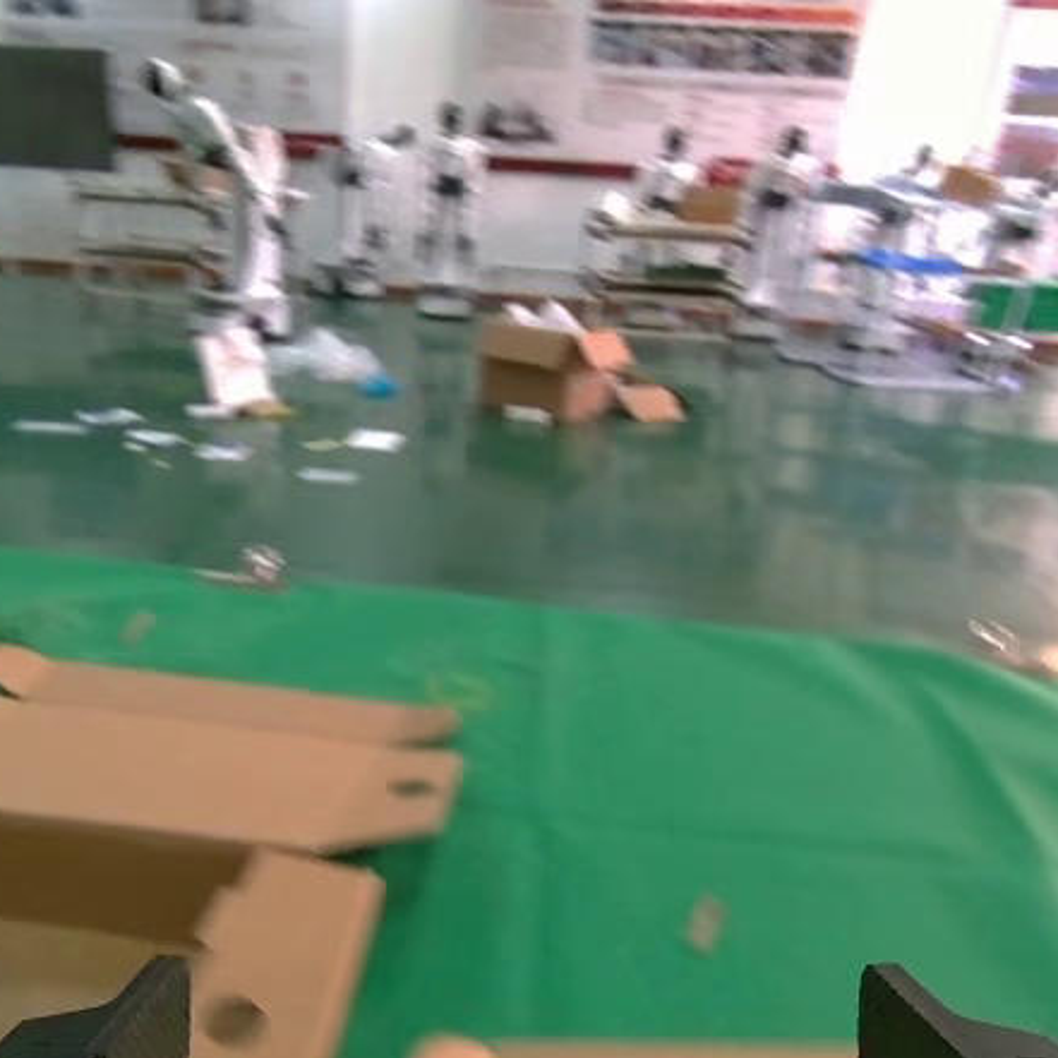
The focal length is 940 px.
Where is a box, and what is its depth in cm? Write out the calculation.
Location: (545, 370)
Edge pixels: (482, 363), (611, 379)
Size in pixels = √((611 - 482)² + (379 - 363)²) = 130 px
Real size ≈ 57.8 cm
Distance from the camera = focal length · real size / size in pixels = 940 · 57.8 / 130 = 417.9 cm
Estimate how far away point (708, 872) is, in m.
0.48
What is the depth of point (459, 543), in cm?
283.0
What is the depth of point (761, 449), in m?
3.94
